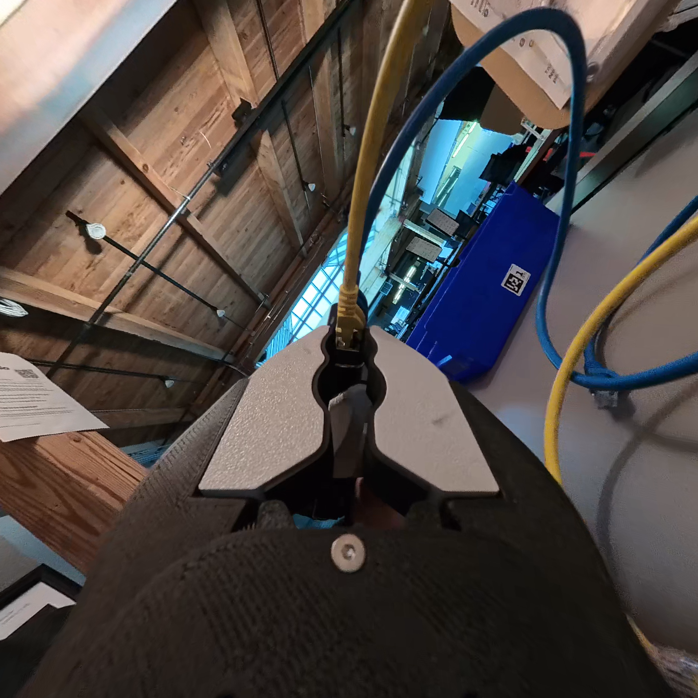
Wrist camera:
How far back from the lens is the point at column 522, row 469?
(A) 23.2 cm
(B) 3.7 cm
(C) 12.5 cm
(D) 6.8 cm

D

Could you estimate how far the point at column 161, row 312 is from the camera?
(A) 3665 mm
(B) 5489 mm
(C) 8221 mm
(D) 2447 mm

A

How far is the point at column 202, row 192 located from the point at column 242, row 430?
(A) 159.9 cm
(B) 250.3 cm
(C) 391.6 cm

C

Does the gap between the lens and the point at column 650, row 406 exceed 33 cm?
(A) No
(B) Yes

A

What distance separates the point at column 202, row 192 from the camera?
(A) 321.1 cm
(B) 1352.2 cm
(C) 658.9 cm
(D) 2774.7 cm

A

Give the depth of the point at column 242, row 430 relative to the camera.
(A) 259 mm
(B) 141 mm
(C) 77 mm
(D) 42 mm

C

